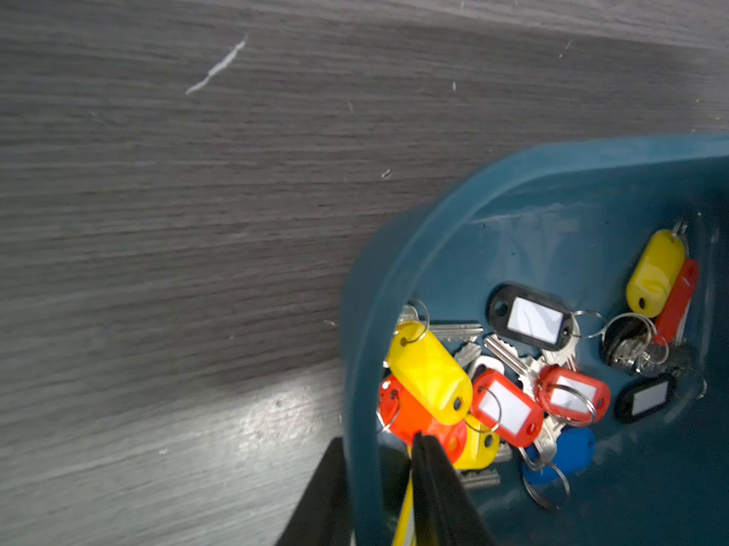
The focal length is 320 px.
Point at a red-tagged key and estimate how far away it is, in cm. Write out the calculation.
Location: (502, 406)
Opposite edges: (491, 427), (520, 389)
Size in the image = √((520 - 491)² + (427 - 389)²) = 48 px
Real size ≈ 1.9 cm
Distance from the camera = focal length × real size / size in the image = 320 × 1.9 / 48 = 12.7 cm
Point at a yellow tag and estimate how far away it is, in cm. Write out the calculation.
Location: (426, 370)
Opposite edges: (409, 391), (450, 355)
Size in the image = √((450 - 409)² + (391 - 355)²) = 55 px
Real size ≈ 1.9 cm
Distance from the camera = focal length × real size / size in the image = 320 × 1.9 / 55 = 11.1 cm
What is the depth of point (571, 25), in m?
0.14
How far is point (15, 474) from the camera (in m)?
0.09
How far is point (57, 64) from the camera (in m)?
0.08
